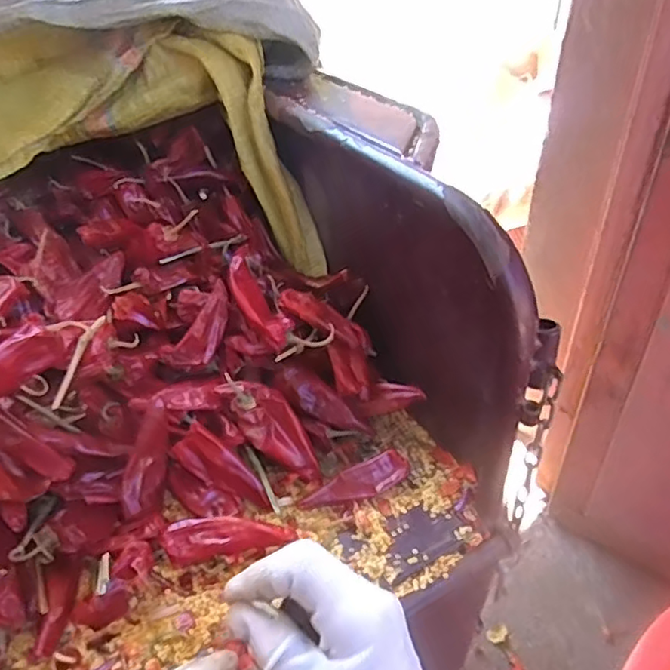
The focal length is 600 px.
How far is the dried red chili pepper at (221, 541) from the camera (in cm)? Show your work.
Edges: (167, 555), (291, 528)
Physical size ≈ 8.7 cm
Size in pixels = sqrt((291 - 167)^2 + (555 - 528)^2) = 127 px
Depth = focal length * physical size / size in pixels = 600 * 8.7 / 127 = 41.1 cm
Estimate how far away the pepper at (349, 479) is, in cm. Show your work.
Edges: (304, 508), (406, 460)
Physical size ≈ 8.5 cm
Size in pixels = sqrt((406 - 304)^2 + (508 - 460)^2) = 113 px
Depth = focal length * physical size / size in pixels = 600 * 8.5 / 113 = 45.1 cm
